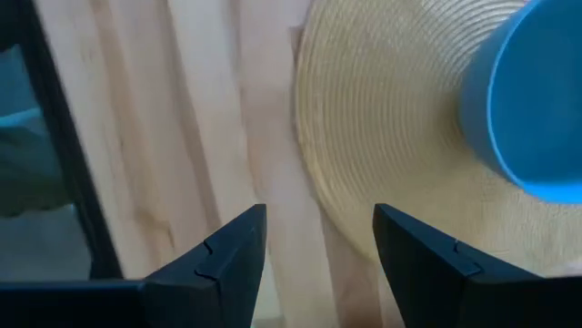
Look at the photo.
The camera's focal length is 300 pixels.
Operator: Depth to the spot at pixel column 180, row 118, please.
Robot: 24.5 cm
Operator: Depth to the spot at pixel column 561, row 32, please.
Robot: 23.0 cm
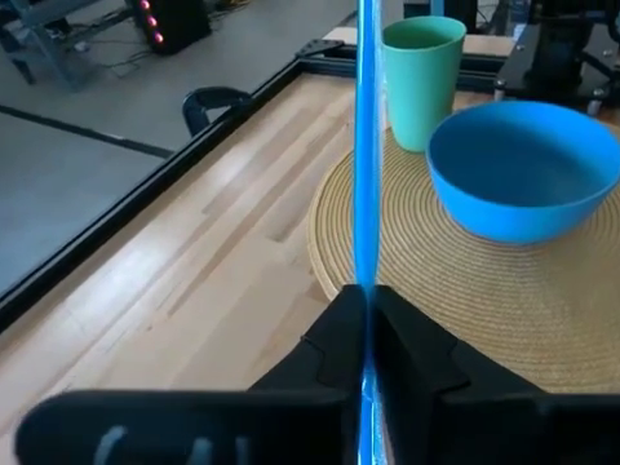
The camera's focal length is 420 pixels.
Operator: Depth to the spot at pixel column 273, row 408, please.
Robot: 3.4 cm
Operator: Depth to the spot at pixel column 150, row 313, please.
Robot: 37.9 cm
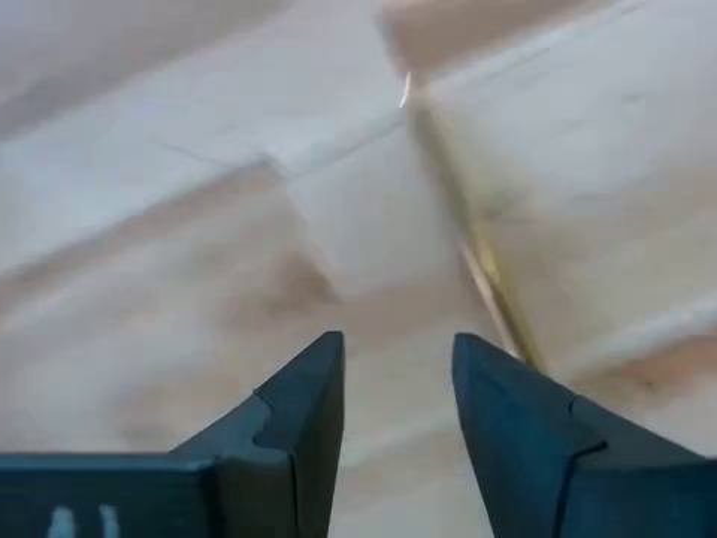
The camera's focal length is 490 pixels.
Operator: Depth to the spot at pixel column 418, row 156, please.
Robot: 12.5 cm
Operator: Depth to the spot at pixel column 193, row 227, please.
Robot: 12.9 cm
